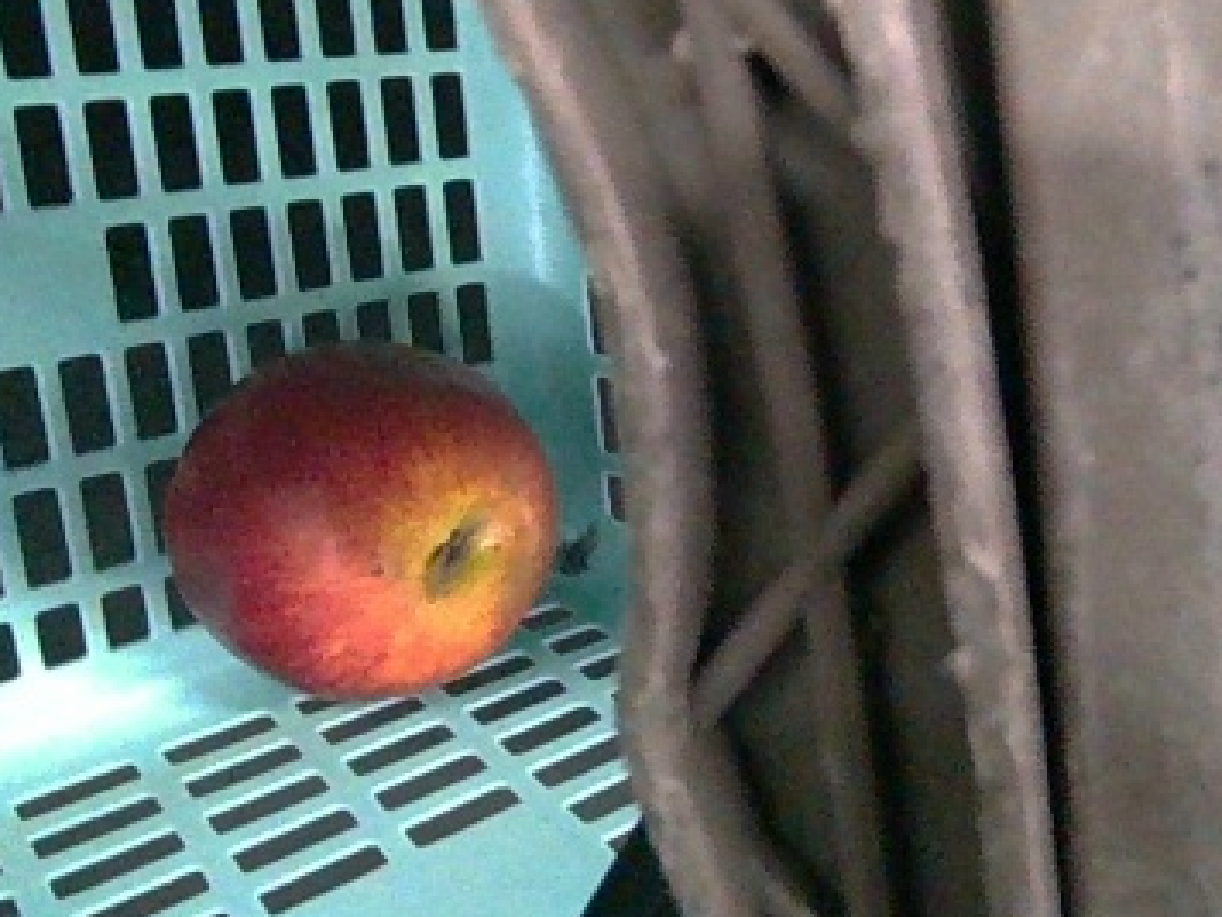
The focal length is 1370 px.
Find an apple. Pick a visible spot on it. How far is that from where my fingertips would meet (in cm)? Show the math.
Where the fingertips would meet: at (925, 625), depth ≈ 10.2 cm
Apple: at (365, 516), depth ≈ 24.9 cm
Forward = object depth - fingertip depth = 24.9 - 10.2 = 14.7 cm
Right of the fingertips ≈ -8.9 cm
Down from the fingertips ≈ 1.1 cm
Distance = sqrt(forward^2 + right^2 + down^2) = sqrt(14.7^2 + (-8.9)^2 + 1.1^2) = 17.2 cm
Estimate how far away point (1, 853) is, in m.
0.261
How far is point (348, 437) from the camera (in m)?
0.254
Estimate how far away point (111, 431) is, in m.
0.288
